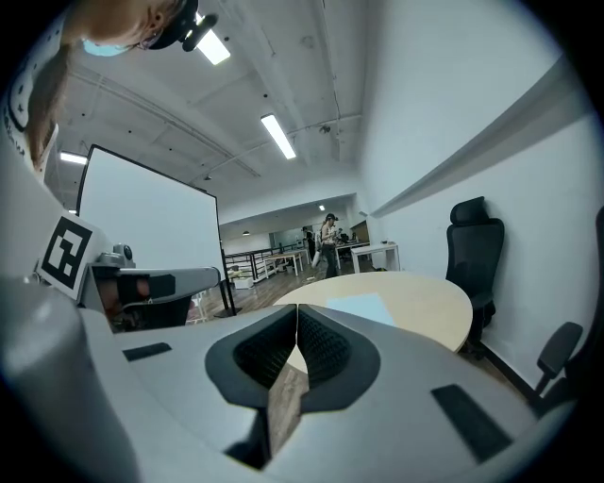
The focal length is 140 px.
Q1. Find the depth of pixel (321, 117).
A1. 2.24 m

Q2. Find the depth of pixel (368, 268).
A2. 3.74 m

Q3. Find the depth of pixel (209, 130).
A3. 2.18 m

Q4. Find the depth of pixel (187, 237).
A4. 1.00 m

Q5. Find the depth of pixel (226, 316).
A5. 2.10 m

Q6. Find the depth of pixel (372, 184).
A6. 2.57 m

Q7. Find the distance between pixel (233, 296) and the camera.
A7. 3.30 m

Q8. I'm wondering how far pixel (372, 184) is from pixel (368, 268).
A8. 2.34 m

